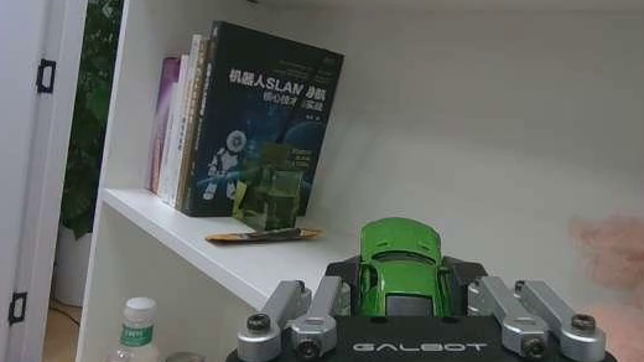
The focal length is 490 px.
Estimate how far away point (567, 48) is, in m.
0.508
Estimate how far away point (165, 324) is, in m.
0.824
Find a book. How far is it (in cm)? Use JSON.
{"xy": [268, 91], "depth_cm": 67.3}
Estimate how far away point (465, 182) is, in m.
0.584
